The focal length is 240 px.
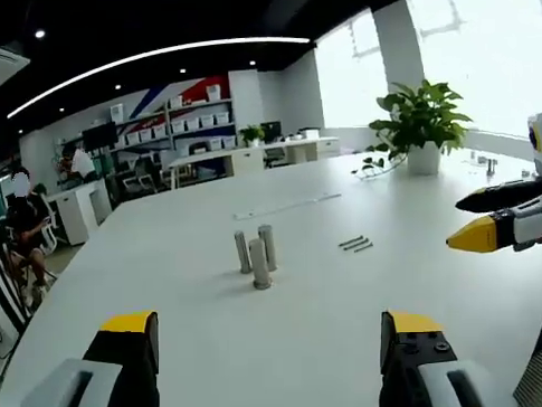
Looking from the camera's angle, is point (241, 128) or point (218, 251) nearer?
point (218, 251)

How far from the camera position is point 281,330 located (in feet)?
0.729

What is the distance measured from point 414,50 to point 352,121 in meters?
1.749

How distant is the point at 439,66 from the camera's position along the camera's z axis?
1.749 meters

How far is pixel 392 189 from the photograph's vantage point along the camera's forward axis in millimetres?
639

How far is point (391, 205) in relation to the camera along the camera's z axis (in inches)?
20.64

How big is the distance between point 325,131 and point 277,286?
14.692ft

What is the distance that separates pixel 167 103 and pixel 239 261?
5.564 m

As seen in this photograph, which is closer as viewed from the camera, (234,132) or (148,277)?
(148,277)

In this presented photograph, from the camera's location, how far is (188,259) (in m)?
0.394

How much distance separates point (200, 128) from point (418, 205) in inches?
210.71

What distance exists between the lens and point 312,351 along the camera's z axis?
0.189 m

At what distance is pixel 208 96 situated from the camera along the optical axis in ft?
16.794

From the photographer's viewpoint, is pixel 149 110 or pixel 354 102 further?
pixel 149 110

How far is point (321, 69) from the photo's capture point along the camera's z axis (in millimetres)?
4034

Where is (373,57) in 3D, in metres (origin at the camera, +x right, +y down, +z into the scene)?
(1.501, -2.117, 2.712)

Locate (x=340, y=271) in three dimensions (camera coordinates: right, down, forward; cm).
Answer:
(9.8, 9.4, 31.2)

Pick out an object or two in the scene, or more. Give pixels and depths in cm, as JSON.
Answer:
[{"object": "metal pins", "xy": [259, 257], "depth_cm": 28.6}, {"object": "cotter pins", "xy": [352, 244], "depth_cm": 37.8}]
